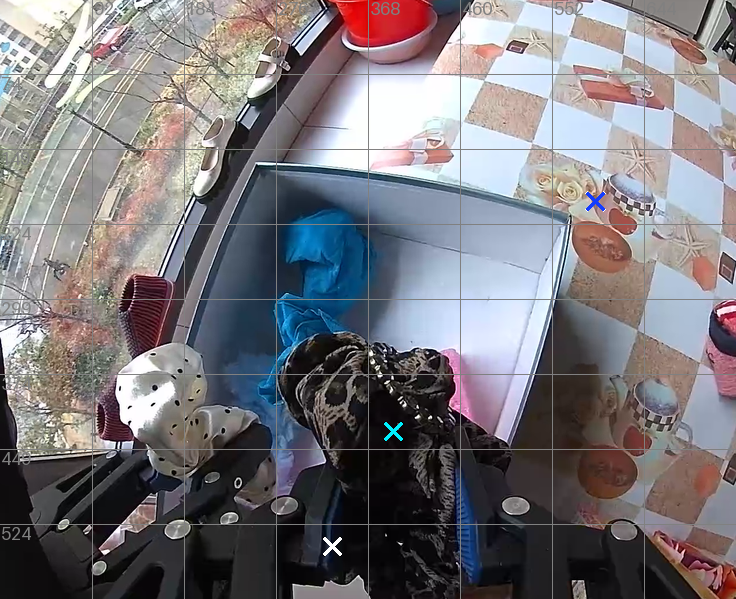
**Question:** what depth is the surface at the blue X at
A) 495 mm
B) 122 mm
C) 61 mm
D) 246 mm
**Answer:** D

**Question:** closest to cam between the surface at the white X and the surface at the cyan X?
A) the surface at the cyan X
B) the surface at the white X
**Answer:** B

